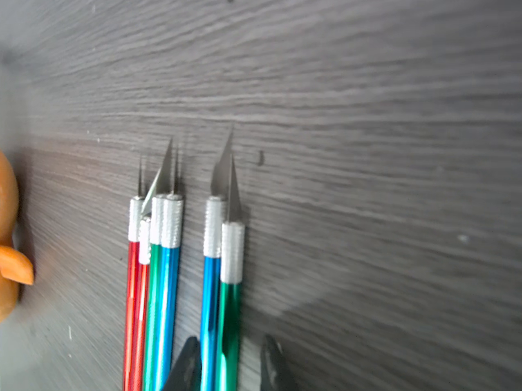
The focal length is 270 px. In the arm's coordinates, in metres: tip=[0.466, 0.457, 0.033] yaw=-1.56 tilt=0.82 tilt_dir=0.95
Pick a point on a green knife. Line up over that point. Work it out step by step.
Green knife: at (230, 309)
Spot straight below the gripper: (239, 346)
Gap right in the image ≈ -0.005 m
Gap up in the image ≈ 0.012 m
Image right, in the arm's axes = (cos(yaw), sin(yaw)) = (cos(-1.56), sin(-1.56)) = (0.011, -1.000)
Image up, in the arm's axes = (-sin(yaw), cos(yaw)) = (1.000, 0.011)
Move = gap right * image right + gap up * image up = -0.005 * (0.011, -1.000) + 0.012 * (1.000, 0.011) = (0.012, 0.005) m
Goal = tip + move = (0.466, 0.457) + (0.012, 0.005) = (0.478, 0.462) m
Length of the move = sqrt(0.012^2 + 0.005^2) = 0.013 m
Lined up already (within 0.02 m)? 0.013 < 0.02, so yes
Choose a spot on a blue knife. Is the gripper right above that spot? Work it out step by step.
Blue knife: at (209, 327)
Spot straight below the gripper: (239, 346)
Gap right in the image ≈ -0.011 m
Gap up in the image ≈ 0.005 m
Image right, in the arm's axes = (cos(yaw), sin(yaw)) = (cos(-1.56), sin(-1.56)) = (0.011, -1.000)
Image up, in the arm's axes = (-sin(yaw), cos(yaw)) = (1.000, 0.011)
Move = gap right * image right + gap up * image up = -0.011 * (0.011, -1.000) + 0.005 * (1.000, 0.011) = (0.005, 0.011) m
Goal = tip + move = (0.466, 0.457) + (0.005, 0.011) = (0.471, 0.468) m
Length of the move = sqrt(0.005^2 + 0.011^2) = 0.012 m
Lined up (within 0.02 m)? 0.012 < 0.02, so yes
